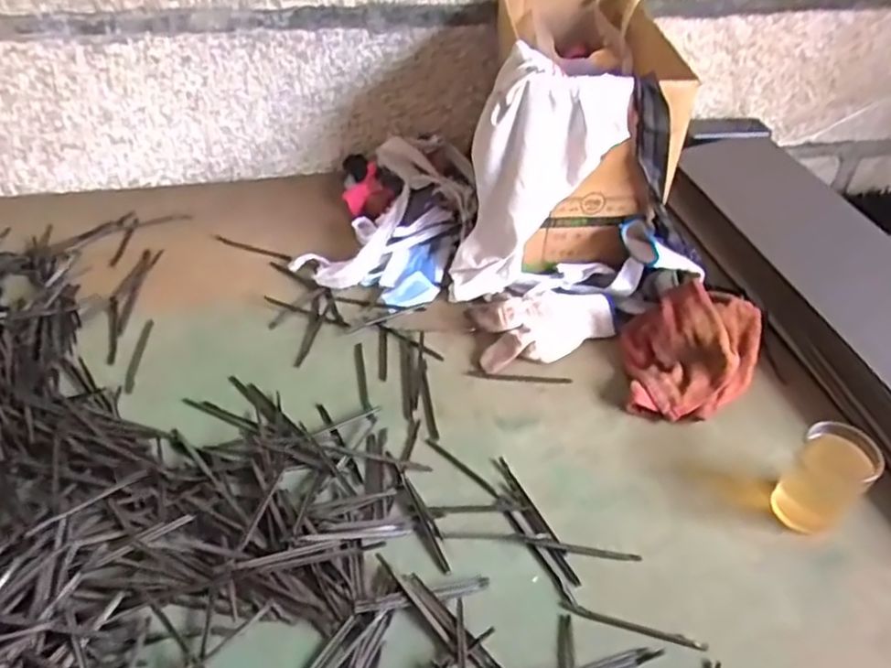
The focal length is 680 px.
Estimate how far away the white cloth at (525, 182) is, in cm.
72.2
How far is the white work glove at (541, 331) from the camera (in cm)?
71.6
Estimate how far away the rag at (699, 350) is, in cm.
67.0
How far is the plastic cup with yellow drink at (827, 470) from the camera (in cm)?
54.1
